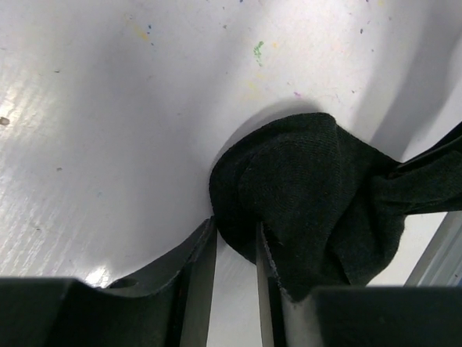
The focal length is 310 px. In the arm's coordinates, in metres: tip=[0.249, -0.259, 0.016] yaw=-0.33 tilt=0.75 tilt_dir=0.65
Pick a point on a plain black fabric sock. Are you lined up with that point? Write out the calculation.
Plain black fabric sock: at (331, 201)
Going straight down, the gripper lands at: (236, 226)
Error right in the image ≈ 0.051 m
Error up in the image ≈ 0.009 m
Image right, in the arm's axes = (cos(yaw), sin(yaw)) = (cos(-0.33), sin(-0.33)) = (0.946, -0.324)
Image up, in the arm's axes = (-sin(yaw), cos(yaw)) = (0.324, 0.946)
Move = error right × image right + error up × image up = 0.051 × (0.946, -0.324) + 0.009 × (0.324, 0.946) = (0.051, -0.008) m
Goal = tip + move = (0.249, -0.259) + (0.051, -0.008) = (0.300, -0.267) m
Distance to move = √(0.051² + (-0.008)²) = 0.052 m
Lined up (within 0.02 m)? 0.052 ≥ 0.02, so no
